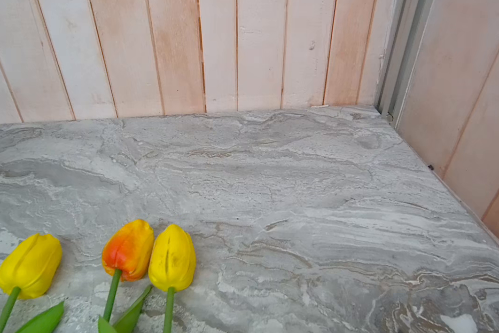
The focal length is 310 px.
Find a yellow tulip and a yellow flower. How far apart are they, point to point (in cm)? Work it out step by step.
Yellow tulip: at (172, 263), depth ≈ 22.1 cm
Yellow flower: at (28, 269), depth ≈ 22.2 cm
Offset in the image plane ≈ 10.2 cm
Depth offset = 22.2 - 22.1 = 0.1 cm
Distance = √(offset in the image plane² + depth offset²) = √(10.2² + 0.1²) = 10.2 cm
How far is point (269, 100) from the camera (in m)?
0.476
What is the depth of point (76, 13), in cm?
40.5
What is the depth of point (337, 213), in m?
0.299
